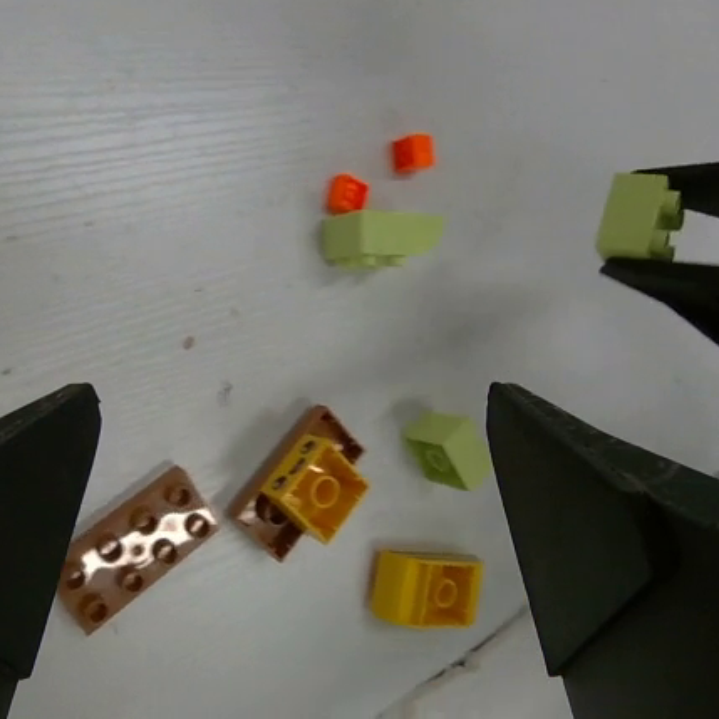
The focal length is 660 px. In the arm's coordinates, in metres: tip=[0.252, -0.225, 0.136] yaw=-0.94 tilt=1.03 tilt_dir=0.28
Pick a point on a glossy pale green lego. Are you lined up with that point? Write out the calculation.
Glossy pale green lego: pixel (641, 212)
Going straight down, the gripper lands at: (135, 380)
Gap right in the image ≈ 0.169 m
Gap up in the image ≈ 0.066 m
Image right, in the arm's axes = (cos(yaw), sin(yaw)) = (cos(-0.94), sin(-0.94)) = (0.590, -0.808)
Image up, in the arm's axes = (-sin(yaw), cos(yaw)) = (0.808, 0.590)
Move = gap right × image right + gap up × image up = 0.169 × (0.590, -0.808) + 0.066 × (0.808, 0.590) = (0.153, -0.098) m
New position = tip + move = (0.252, -0.225) + (0.153, -0.098) = (0.405, -0.323) m
Length of the move = √(0.153² + (-0.098)²) = 0.182 m
Lined up (within 0.02 m)? 0.182 ≥ 0.02, so no
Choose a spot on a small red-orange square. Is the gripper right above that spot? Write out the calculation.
Small red-orange square: pixel (414, 150)
Going straight down, the gripper lands at: (135, 380)
Gap right in the image ≈ 0.130 m
Gap up in the image ≈ 0.109 m
Image right, in the arm's axes = (cos(yaw), sin(yaw)) = (cos(-0.94), sin(-0.94)) = (0.590, -0.808)
Image up, in the arm's axes = (-sin(yaw), cos(yaw)) = (0.808, 0.590)
Move = gap right × image right + gap up × image up = 0.130 × (0.590, -0.808) + 0.109 × (0.808, 0.590) = (0.165, -0.041) m
New position = tip + move = (0.252, -0.225) + (0.165, -0.041) = (0.417, -0.266) m
Length of the move = √(0.165² + (-0.041)²) = 0.170 m
Lined up (within 0.02 m)? 0.170 ≥ 0.02, so no
